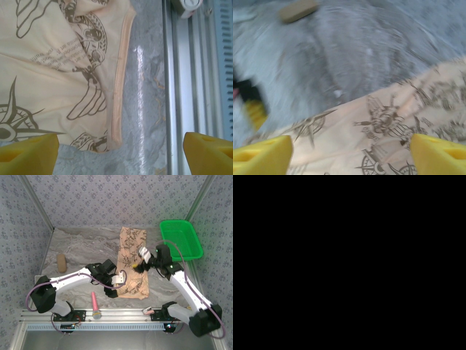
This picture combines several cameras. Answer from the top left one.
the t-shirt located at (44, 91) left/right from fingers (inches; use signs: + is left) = 3.4
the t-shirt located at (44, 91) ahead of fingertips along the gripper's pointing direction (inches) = 3.0
